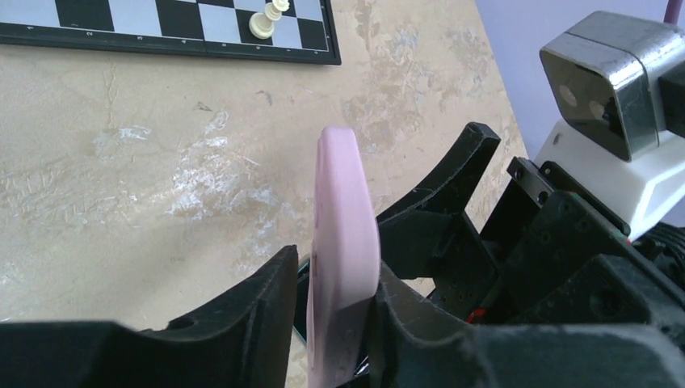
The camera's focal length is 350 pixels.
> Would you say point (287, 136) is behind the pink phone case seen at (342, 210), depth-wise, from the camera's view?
yes
